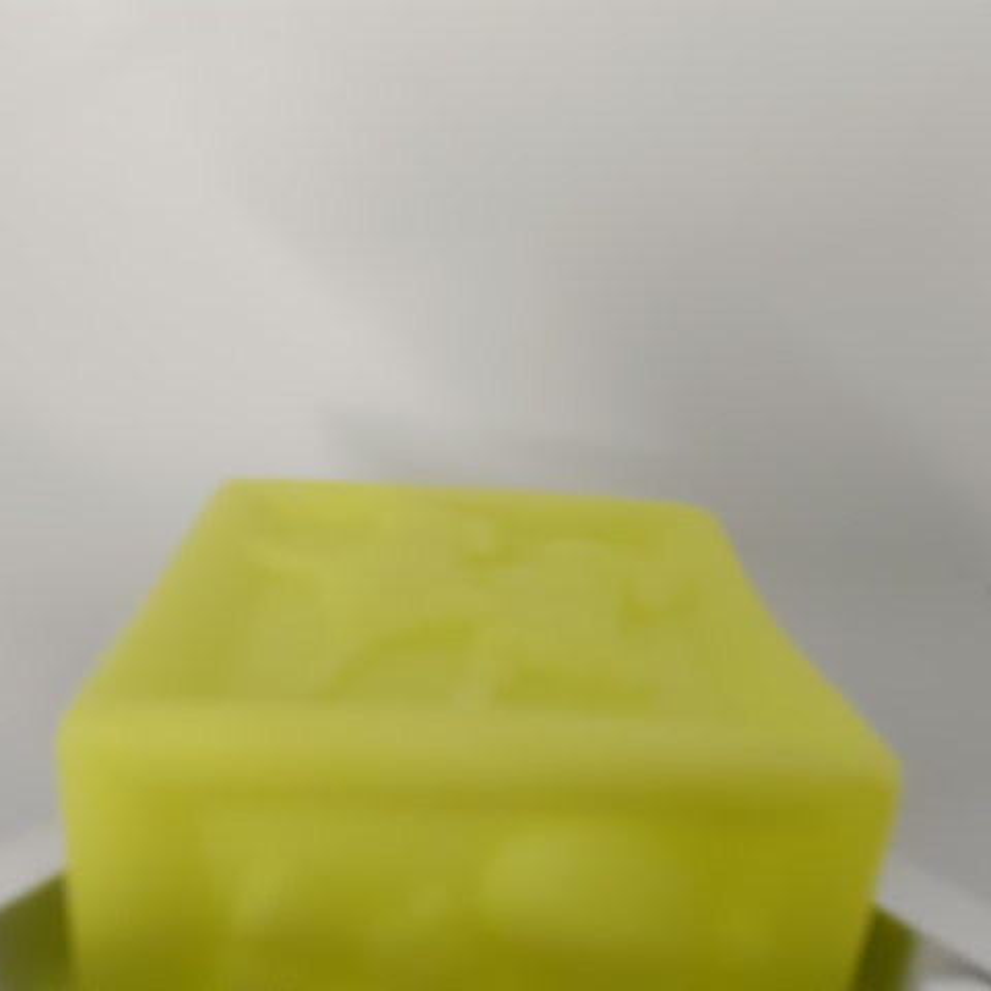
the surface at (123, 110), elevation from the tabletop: 0.0 inches
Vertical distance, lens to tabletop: 5.8 inches
